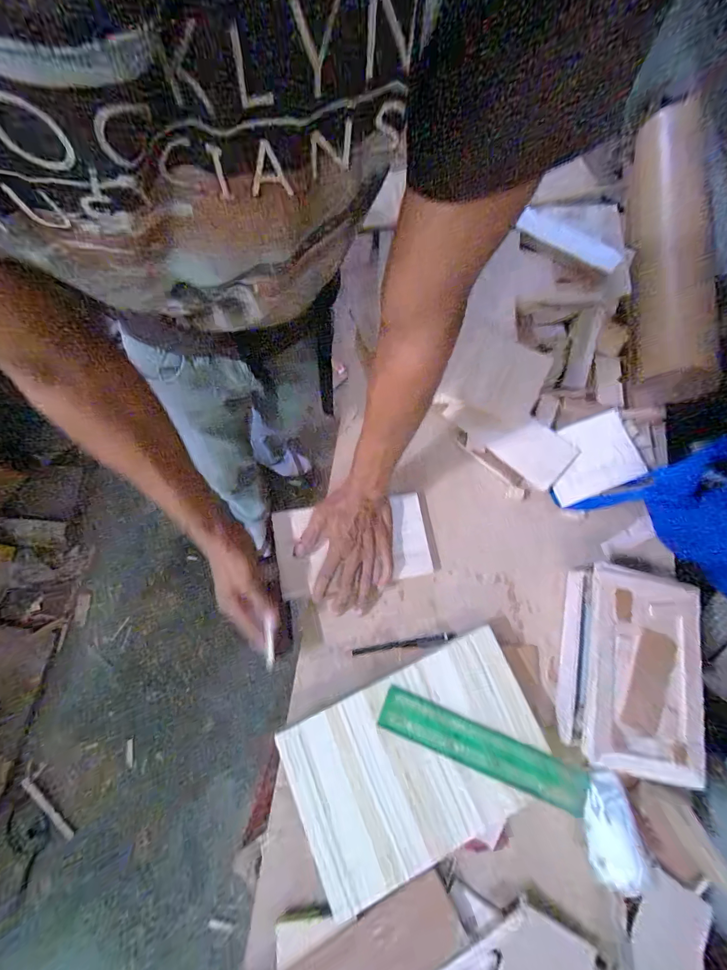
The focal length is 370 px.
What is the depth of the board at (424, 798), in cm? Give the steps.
Edge pixels: (303, 829), (531, 709)
Actual size ≈ 30.0 cm
Size in the image = √((531 − 303)² + (829 − 709)²) = 258 px
Depth = focal length × actual size / size in the image = 370 × 30.0 / 258 = 43.0 cm
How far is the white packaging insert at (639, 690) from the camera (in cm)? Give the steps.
Edge pixels: (630, 569), (630, 776)
Actual size ≈ 26.3 cm
Size in the image = 776 − 569 = 207 px
Depth = focal length × actual size / size in the image = 370 × 26.3 / 207 = 47.0 cm
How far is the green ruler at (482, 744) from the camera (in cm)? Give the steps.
Edge pixels: (382, 704), (586, 797)
Actual size ≈ 26.5 cm
Size in the image = √((586 − 382)² + (797 − 704)²) = 224 px
Depth = focal length × actual size / size in the image = 370 × 26.5 / 224 = 43.8 cm
